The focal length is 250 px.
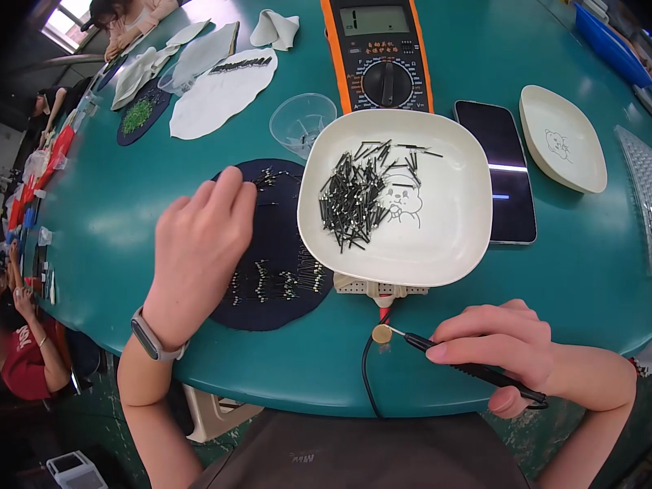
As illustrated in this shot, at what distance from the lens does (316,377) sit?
0.218m

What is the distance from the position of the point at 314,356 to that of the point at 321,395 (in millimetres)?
41

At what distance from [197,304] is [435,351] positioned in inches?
7.08

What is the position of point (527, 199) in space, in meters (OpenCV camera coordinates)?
(0.209, -0.052, 0.196)

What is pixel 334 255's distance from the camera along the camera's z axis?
198 millimetres

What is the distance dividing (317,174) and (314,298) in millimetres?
112

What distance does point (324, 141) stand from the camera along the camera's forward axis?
201 mm

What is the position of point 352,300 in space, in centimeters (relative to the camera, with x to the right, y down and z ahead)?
(2.4, 5.2, 22.7)

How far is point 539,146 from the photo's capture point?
7.01 inches

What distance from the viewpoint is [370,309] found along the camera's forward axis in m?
0.224

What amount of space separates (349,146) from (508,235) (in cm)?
17.7

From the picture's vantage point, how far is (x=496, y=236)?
0.665ft

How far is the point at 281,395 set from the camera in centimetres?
22.0

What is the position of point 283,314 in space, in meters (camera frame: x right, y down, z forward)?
(-0.042, 0.067, 0.234)

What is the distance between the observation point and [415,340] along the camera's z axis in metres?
0.142

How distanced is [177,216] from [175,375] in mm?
215

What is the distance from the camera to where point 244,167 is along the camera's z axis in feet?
0.893
